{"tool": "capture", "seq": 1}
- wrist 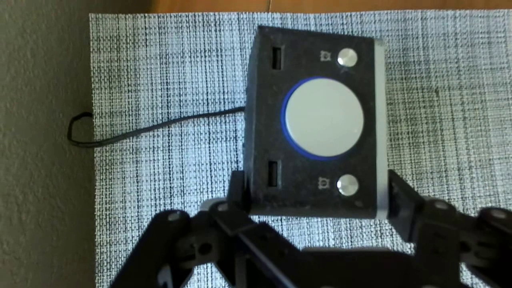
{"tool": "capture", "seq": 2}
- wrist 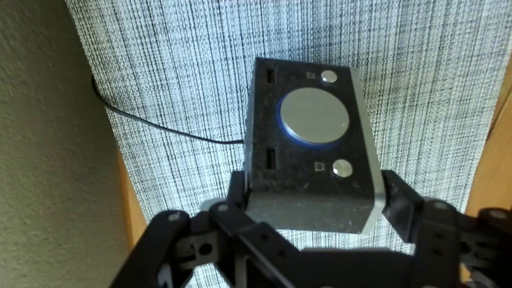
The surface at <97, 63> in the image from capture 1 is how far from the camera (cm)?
around 21 cm
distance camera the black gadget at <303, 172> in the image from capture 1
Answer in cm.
around 14 cm
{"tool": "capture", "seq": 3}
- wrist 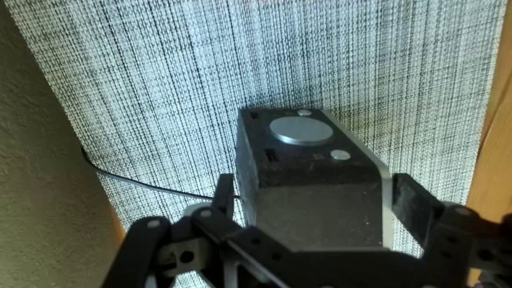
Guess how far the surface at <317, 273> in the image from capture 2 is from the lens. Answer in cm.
around 8 cm
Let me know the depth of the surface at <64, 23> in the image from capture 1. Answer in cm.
around 24 cm
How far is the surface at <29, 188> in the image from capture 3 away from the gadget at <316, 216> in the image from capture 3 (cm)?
around 27 cm
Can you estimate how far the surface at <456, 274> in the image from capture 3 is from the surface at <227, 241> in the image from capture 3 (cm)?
around 6 cm
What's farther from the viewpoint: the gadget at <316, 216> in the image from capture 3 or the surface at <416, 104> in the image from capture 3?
the surface at <416, 104> in the image from capture 3
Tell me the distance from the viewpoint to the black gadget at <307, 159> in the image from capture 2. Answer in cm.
around 15 cm
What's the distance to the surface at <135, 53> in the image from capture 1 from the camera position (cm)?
around 21 cm
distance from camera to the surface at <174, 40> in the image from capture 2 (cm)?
around 21 cm
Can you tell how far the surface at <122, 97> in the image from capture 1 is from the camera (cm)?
around 21 cm
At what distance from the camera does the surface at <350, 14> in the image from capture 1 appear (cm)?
around 23 cm
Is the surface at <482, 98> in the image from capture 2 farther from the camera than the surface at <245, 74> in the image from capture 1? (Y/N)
Y
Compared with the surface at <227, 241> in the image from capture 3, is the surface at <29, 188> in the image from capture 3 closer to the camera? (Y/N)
N
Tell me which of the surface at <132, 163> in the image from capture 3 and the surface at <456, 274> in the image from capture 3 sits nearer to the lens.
the surface at <456, 274> in the image from capture 3
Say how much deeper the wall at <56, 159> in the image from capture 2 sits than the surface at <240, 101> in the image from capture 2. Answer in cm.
around 6 cm
